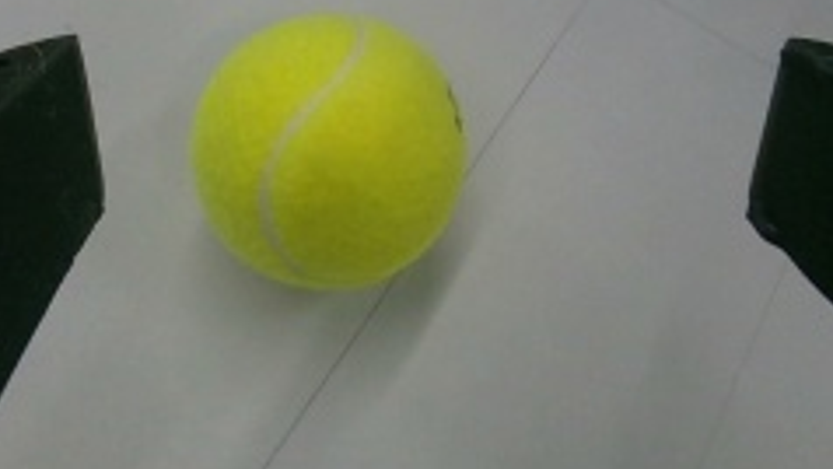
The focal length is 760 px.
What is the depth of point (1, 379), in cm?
7.6
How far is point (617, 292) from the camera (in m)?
0.21
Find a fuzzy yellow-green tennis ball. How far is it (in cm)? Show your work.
Location: (330, 131)
Edges: (329, 15), (329, 288)
Apparent span = 288 - 15 = 273 px
Real span ≈ 6.2 cm
Depth = focal length * real span / apparent span = 760 * 6.2 / 273 = 17.3 cm
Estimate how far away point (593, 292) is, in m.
0.21
